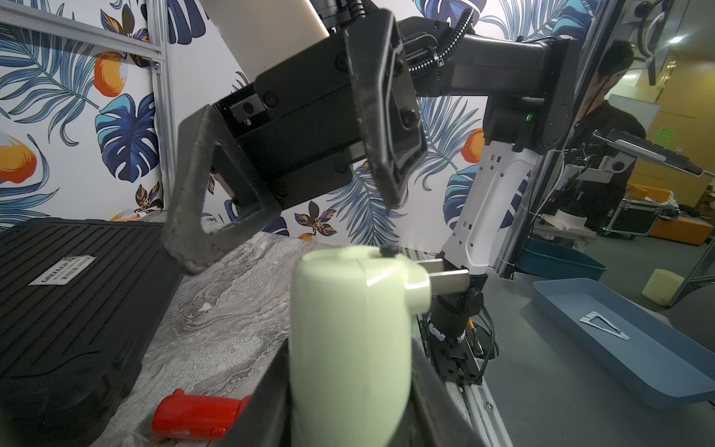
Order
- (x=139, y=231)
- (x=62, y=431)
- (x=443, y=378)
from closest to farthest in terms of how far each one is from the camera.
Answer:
(x=62, y=431), (x=443, y=378), (x=139, y=231)

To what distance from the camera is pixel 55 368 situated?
245 mm

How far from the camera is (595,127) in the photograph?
60.0 centimetres

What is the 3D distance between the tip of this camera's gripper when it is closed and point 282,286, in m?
0.47

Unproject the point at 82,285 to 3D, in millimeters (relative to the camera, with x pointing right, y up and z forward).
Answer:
(-364, -94, 337)

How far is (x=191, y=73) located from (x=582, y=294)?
117.9cm

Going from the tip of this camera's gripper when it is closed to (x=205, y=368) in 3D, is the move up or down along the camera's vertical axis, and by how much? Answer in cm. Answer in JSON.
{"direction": "down", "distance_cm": 15.6}

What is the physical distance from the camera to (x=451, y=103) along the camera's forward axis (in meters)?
0.63

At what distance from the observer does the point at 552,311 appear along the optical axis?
0.57m

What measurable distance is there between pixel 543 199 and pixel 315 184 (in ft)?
2.25

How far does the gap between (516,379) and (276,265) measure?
0.51 meters

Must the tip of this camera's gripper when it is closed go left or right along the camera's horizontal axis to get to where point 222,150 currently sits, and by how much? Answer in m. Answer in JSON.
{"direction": "left", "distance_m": 0.064}

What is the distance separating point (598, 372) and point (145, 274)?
798 millimetres

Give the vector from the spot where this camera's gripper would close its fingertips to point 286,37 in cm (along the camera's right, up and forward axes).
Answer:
(-3.3, 13.2, 3.0)

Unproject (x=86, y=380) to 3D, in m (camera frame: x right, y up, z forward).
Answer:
(-0.261, -0.156, 0.245)

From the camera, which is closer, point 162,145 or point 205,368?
point 205,368

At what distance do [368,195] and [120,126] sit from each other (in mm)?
644

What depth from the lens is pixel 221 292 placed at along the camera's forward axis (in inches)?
18.98

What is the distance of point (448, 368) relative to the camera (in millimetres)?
410

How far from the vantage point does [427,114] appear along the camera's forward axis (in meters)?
0.64

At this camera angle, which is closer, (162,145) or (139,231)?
(139,231)

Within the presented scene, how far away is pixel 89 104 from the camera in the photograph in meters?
0.53

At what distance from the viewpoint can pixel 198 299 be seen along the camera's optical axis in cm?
45.7

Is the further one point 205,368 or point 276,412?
point 205,368

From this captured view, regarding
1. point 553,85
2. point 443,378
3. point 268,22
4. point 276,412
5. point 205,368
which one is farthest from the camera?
point 443,378

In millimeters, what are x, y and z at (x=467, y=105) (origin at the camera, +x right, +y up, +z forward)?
(289, 249, 627)

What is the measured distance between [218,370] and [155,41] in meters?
0.74
